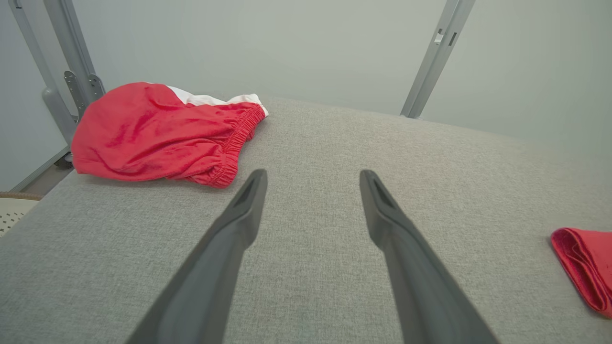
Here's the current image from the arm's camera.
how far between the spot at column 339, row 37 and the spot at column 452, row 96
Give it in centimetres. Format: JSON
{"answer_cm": 40.9}
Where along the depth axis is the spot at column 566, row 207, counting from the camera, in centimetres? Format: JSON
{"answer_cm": 28.9}
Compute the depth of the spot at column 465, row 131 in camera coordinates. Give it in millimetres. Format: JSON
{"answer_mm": 450}
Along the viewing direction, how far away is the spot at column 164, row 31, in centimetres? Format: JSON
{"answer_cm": 61.8}
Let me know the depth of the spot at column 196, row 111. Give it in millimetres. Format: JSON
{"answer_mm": 294}
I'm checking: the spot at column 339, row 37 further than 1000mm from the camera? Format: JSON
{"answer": false}
